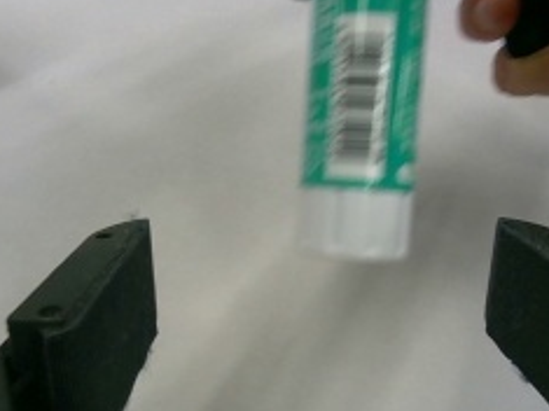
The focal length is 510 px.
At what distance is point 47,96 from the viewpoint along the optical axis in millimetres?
222

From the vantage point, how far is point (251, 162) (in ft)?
0.737

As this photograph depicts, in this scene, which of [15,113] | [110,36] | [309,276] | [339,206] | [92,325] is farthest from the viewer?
[110,36]

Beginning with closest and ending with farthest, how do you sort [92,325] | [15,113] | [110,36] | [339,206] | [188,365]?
[92,325] < [339,206] < [188,365] < [15,113] < [110,36]

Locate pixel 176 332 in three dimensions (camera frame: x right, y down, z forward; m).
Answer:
(-0.032, 0.041, 0.164)

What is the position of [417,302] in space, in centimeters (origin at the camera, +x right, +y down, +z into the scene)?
(5.5, 3.7, 19.4)

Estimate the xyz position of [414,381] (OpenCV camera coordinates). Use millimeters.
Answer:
(48, 61, 172)

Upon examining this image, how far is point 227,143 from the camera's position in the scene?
23.0cm

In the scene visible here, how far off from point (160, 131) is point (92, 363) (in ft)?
0.536

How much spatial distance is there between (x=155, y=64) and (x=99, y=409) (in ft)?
0.692

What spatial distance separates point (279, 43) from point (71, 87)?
4.80 inches

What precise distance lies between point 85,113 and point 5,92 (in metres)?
0.034

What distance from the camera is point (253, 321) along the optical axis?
17.3 centimetres

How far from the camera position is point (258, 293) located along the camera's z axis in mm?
181

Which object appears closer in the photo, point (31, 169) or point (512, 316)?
point (512, 316)

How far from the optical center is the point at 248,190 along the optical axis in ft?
0.701

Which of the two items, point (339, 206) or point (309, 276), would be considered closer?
point (339, 206)

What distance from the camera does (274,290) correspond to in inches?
7.21

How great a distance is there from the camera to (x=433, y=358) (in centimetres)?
17.9

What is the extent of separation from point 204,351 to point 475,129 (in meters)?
0.203

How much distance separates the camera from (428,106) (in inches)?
11.39

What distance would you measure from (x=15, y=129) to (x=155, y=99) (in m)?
0.062

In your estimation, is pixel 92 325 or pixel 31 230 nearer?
pixel 92 325
